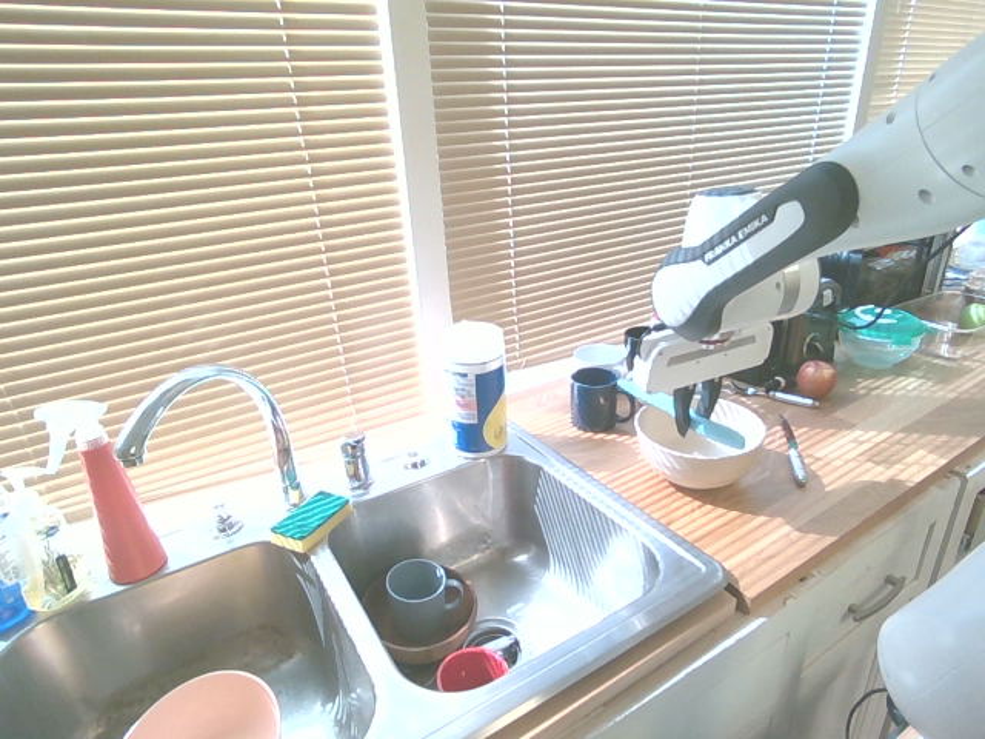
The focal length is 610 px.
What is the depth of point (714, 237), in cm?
57.0
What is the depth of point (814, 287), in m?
0.64
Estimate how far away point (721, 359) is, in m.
0.81
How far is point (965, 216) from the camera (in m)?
0.43
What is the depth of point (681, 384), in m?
0.81
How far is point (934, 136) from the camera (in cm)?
40.9
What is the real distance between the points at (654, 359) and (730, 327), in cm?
14.5
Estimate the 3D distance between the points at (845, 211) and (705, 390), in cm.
41.5
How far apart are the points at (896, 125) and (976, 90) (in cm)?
5.5
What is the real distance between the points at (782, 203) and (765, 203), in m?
0.02
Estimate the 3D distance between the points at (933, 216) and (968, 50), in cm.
10.6
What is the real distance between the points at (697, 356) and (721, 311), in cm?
20.0
